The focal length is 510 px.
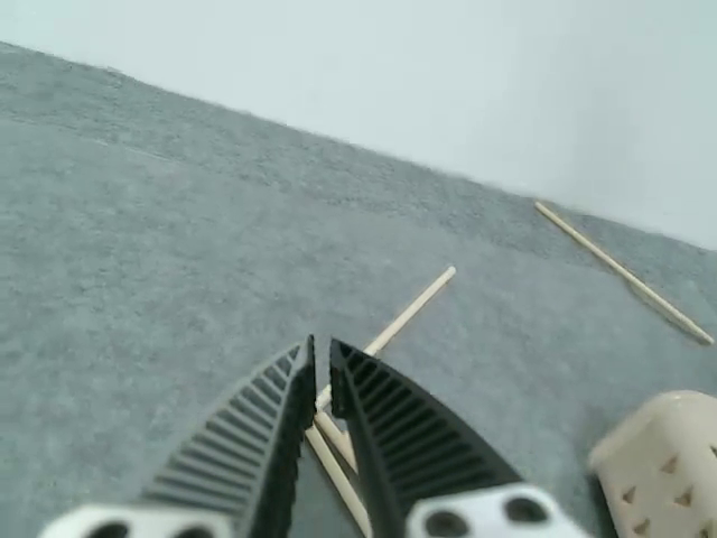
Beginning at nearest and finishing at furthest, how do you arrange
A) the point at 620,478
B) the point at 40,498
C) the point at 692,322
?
1. the point at 40,498
2. the point at 620,478
3. the point at 692,322

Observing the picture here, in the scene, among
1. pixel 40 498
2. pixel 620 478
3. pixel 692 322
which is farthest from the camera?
pixel 692 322

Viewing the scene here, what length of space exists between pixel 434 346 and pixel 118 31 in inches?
12.19

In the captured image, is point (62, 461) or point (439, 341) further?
point (439, 341)

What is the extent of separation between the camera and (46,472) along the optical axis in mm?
160

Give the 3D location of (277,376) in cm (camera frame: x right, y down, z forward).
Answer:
(-1.6, 2.5, 11.4)

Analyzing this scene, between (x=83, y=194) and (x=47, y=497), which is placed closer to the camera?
(x=47, y=497)

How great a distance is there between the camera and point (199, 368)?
0.652 feet

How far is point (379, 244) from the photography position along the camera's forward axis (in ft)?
0.932

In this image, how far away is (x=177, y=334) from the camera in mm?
204

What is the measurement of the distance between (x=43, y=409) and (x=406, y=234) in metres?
0.199

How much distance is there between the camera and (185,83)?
39.1 cm

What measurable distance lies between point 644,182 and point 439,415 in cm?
51.6

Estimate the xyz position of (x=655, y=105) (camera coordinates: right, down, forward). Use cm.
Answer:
(27.4, -14.3, 45.4)

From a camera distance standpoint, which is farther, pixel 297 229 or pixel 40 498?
pixel 297 229

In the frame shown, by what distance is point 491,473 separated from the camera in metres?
0.084

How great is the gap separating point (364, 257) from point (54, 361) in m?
0.151

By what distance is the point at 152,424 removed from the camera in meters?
0.180

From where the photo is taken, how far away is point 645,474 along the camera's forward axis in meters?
0.217

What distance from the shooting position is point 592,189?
0.517 metres

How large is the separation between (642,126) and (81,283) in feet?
1.581

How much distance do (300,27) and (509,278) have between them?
238 mm

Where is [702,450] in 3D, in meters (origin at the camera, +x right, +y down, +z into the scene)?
(0.143, 0.074, 0.203)
